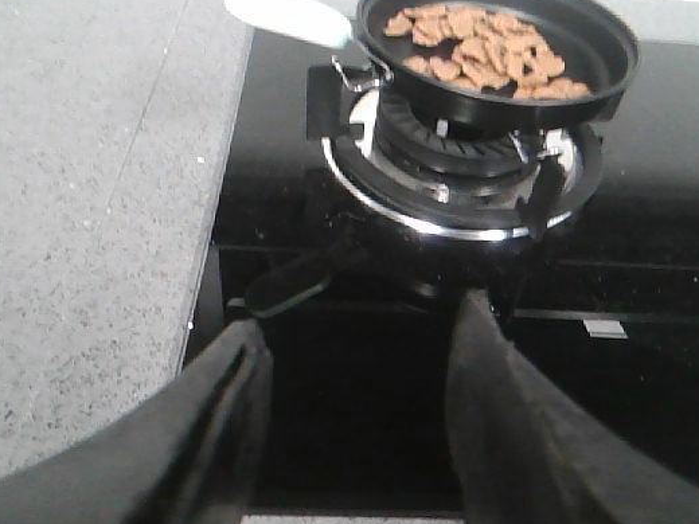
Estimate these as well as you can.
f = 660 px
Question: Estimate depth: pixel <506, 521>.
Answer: 4 inches.

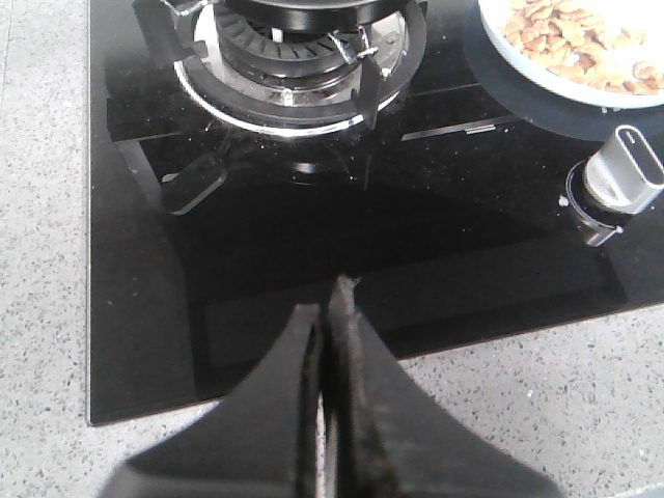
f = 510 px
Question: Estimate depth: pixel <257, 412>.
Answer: 3 inches.

